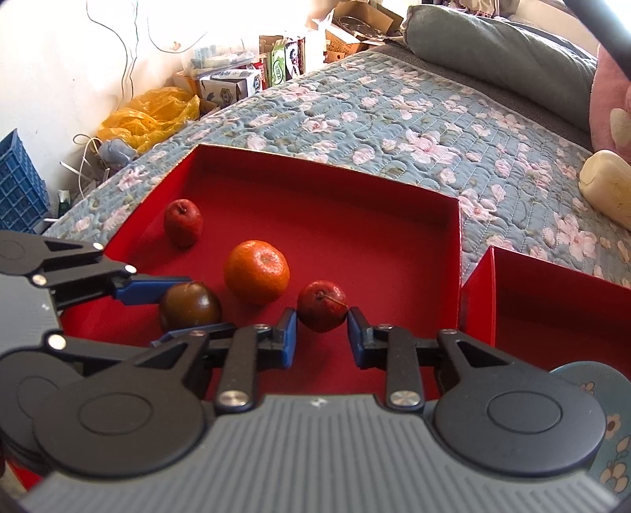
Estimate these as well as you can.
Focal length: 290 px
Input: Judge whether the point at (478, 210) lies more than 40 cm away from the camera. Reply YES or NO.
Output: NO.
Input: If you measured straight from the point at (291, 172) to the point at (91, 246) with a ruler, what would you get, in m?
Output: ~0.168 m.
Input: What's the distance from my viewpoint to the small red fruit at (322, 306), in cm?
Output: ~13.5 cm.
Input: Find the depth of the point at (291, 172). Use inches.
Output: ~9.6 in.
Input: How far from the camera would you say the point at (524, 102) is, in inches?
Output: ~17.4 in.
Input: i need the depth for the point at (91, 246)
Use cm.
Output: ~13.7 cm.
